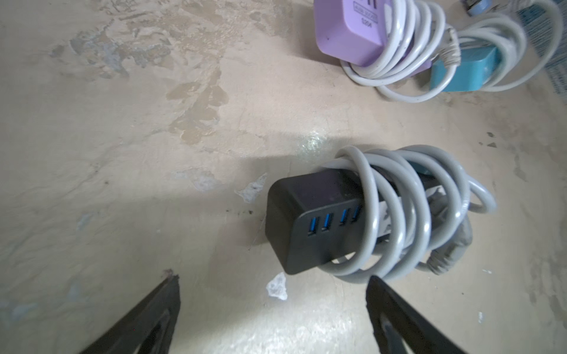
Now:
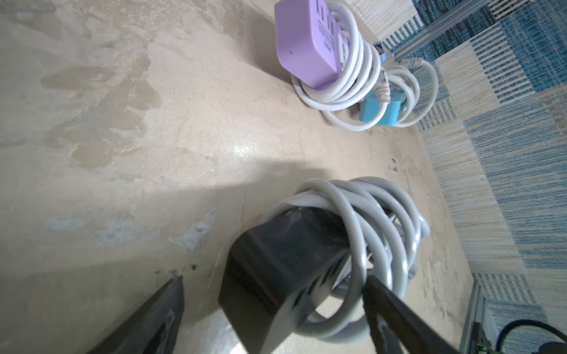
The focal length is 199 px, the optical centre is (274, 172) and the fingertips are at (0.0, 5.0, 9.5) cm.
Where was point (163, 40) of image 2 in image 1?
[229, 54]
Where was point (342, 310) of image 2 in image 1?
[357, 252]
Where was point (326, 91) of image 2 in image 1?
[372, 66]
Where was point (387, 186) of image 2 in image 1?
[433, 153]
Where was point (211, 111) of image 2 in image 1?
[264, 101]
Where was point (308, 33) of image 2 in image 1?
[341, 17]
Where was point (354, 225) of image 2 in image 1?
[367, 178]
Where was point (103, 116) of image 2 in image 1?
[195, 112]
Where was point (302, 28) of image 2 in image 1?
[336, 13]
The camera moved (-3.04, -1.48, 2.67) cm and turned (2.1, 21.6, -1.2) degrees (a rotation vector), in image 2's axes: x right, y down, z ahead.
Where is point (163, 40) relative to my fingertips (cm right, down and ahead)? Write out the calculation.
Match in image 1: (229, 54)
Lens distortion: small
With the camera's turn undone = (229, 54) rotated by (-2.1, -21.6, 1.2) degrees = (143, 42)
Disparity in x = 143 − 163 = -20 px
Pixels from centre = 143 − 274 = -131 px
Depth = (focal length × move right − pixels from centre × move ahead) ÷ disparity = (199 × (-3.04) − (-131) × 2.67) ÷ (-20) = (-604.96 − (-349.77)) ÷ (-20) = -255.19 ÷ (-20) = 12.8 cm
Right of the camera ≈ -7.2 cm
Down from the camera ≈ -7.9 cm
From the fingertips = (right, down, depth) − fingertips = (-7.2, -7.9, 12.8) − (0.0, 5.0, 9.5) = (-7.2, -12.9, 3.3) cm
Between the fingers? no
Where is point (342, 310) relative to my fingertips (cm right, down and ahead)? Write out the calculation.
Match in image 1: (357, 252)
Lens distortion: small
With the camera's turn undone = (357, 252) rotated by (-2.1, -21.6, 1.2) degrees = (277, 255)
Disparity in x = 277 − 342 = -65 px
Pixels from centre = 277 − 274 = 3 px
Depth = (focal length × move right − pixels from centre × move ahead) ÷ disparity = (199 × (-3.04) − 3 × 2.67) ÷ (-65) = (-604.96 − 8.01) ÷ (-65) = -612.97 ÷ (-65) = 9.4 cm
Right of the camera ≈ 3.3 cm
Down from the camera ≈ 6.2 cm
From the fingertips = (right, down, depth) − fingertips = (3.3, 6.2, 9.4) − (0.0, 5.0, 9.5) = (3.3, 1.2, -0.1) cm
Between the fingers? maybe
